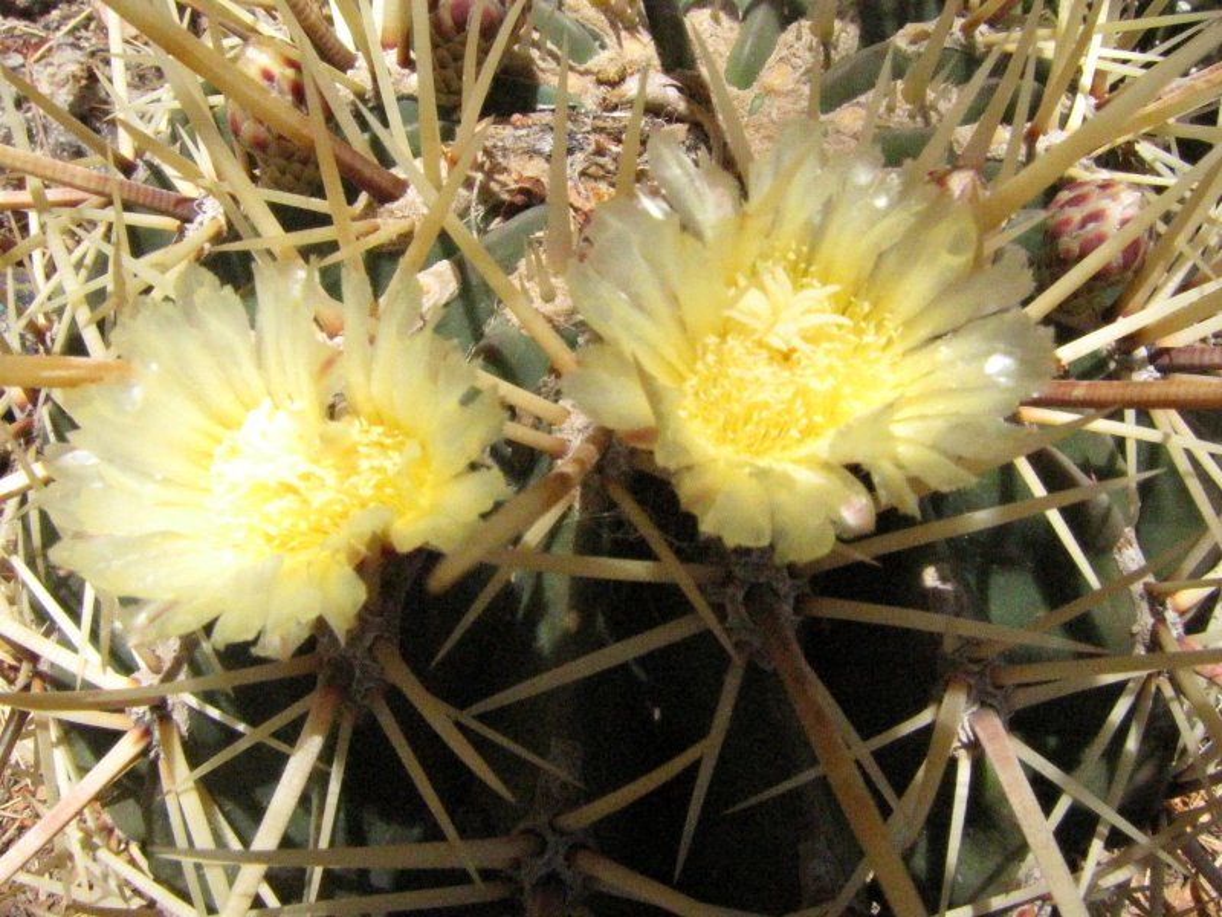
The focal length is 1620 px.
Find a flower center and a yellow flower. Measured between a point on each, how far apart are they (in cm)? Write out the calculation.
Flower center: pixel (787, 364), depth ≈ 17.6 cm
Yellow flower: pixel (804, 338), depth ≈ 17.9 cm
Difference in the image plane ≈ 0.4 cm
Depth difference = 17.9 − 17.6 = 0.3 cm
Straight-line distance = √(difference in the image plane² + depth difference²) = √(0.4² + 0.3²) = 0.5 cm
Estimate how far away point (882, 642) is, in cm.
19.9
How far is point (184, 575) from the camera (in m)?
0.165
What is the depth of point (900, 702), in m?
0.199
